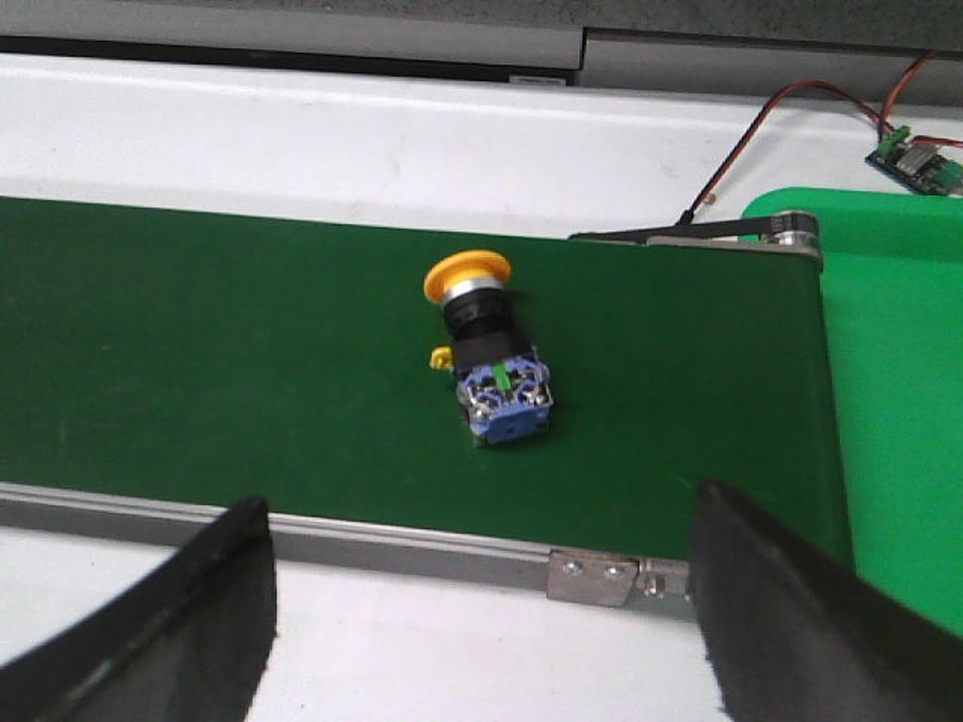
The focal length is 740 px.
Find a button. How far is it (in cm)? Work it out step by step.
Location: (491, 358)
Edges: (449, 256), (516, 438)
Apparent size = √((516 − 449)² + (438 − 256)²) = 194 px
Physical size ≈ 8.0 cm
Depth = focal length × physical size / apparent size = 740 × 8.0 / 194 = 30.5 cm
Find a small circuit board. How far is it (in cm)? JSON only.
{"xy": [915, 163], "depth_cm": 44.2}
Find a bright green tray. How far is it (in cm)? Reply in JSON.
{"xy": [888, 406], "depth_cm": 37.0}
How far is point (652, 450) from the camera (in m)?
0.293
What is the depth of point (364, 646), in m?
0.324
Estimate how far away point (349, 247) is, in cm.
34.9
